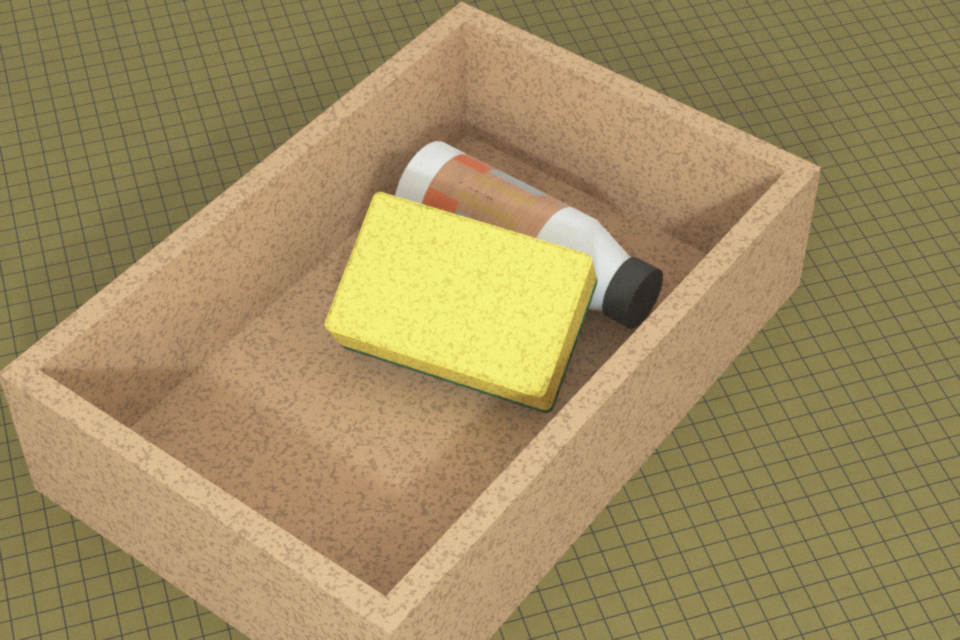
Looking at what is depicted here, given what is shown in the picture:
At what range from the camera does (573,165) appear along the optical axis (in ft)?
2.801

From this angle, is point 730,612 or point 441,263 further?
point 441,263

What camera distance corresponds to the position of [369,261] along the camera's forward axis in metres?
0.755

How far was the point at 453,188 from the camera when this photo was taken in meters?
0.804

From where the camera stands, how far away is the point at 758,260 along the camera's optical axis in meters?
0.754

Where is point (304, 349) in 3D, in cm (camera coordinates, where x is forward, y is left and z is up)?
(79.2, 8.0, -1.3)

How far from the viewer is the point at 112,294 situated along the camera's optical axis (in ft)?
2.352

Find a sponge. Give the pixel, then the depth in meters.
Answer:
(463, 301), 0.745 meters

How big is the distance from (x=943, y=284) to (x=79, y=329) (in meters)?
0.399

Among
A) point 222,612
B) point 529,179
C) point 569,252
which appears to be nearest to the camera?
point 222,612

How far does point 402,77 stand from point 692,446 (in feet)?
0.721

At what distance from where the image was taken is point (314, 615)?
0.637m

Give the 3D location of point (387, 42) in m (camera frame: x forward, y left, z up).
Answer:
(0.948, 0.050, 0.151)

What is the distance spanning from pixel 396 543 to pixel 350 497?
0.031m

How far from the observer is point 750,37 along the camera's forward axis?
949 mm

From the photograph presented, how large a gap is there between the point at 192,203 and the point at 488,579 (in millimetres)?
294

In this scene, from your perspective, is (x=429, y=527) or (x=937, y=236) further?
(x=937, y=236)

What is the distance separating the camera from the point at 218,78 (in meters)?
0.928
